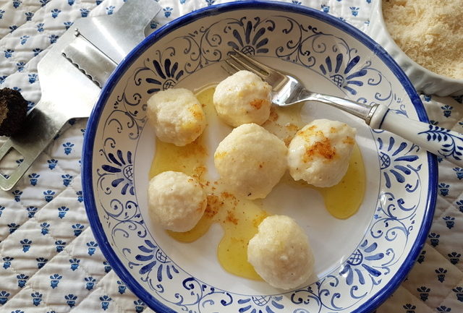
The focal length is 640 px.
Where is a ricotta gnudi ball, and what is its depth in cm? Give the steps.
Position in the image: (250, 161)
Opposite edges: (249, 198), (252, 123)
Span in pixels = √((252 − 249)² + (198 − 123)²) = 75 px
Real span ≈ 4.7 cm
Depth = focal length × real span / span in pixels = 640 × 4.7 / 75 = 40.1 cm
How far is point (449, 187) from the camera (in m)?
0.423
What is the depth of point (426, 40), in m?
0.401
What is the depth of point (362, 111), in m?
0.404
